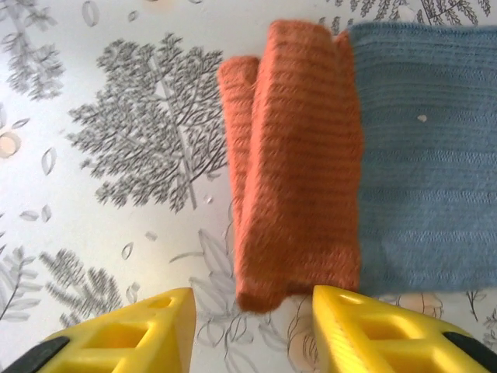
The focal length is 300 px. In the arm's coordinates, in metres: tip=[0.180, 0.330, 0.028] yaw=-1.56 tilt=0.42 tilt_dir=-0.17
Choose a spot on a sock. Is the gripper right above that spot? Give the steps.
Sock: pixel (363, 148)
Spot straight below the gripper: (254, 301)
Error right in the picture ≈ 0.039 m
Error up in the picture ≈ 0.048 m
Picture right, in the arm's axes = (cos(yaw), sin(yaw)) = (cos(-1.56), sin(-1.56)) = (0.011, -1.000)
Picture up, in the arm's axes = (-sin(yaw), cos(yaw)) = (1.000, 0.011)
Move = error right × picture right + error up × picture up = 0.039 × (0.011, -1.000) + 0.048 × (1.000, 0.011) = (0.048, -0.038) m
New position = tip + move = (0.180, 0.330) + (0.048, -0.038) = (0.228, 0.292) m
Length of the move = √(0.048² + (-0.038)²) = 0.061 m
Lined up (within 0.02 m)? 0.061 ≥ 0.02, so no
